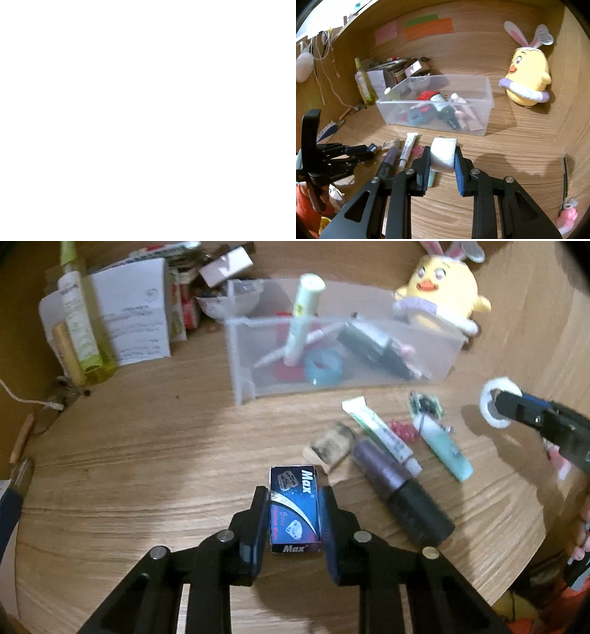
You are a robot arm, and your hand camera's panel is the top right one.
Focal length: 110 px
Q1. distance from the spot at x=441, y=162 to the white tape roll near x=443, y=155 in centimeters? Answer in JSON.
A1. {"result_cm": 0.8}

Q2. The spot at x=467, y=32 is how far from the spot at x=499, y=188 in centimeters? Answer in JSON.
A2. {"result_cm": 43.0}

Q3. Give the range difference of the spot at x=517, y=173 relative to the white tape roll near x=443, y=155. (in centimeters) Answer in JSON.
A3. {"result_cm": 3.6}

Q4. The spot at x=471, y=182 nearer to the lens than the spot at x=441, y=162? Answer in JSON.
A4. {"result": true}

Q5. Give the depth of the spot at x=523, y=60 relative to the camera. (in centimeters) Answer in JSON.
A5. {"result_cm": 19.9}

Q6. Is the spot at x=466, y=139 or is the spot at x=467, y=32 the farther one from the camera? Answer in JSON.
A6. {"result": "spot at x=467, y=32"}

Q7. How far into the scene is the spot at x=499, y=188, counting from the camera in centimeters? Answer in JSON.
A7. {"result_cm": 6.1}

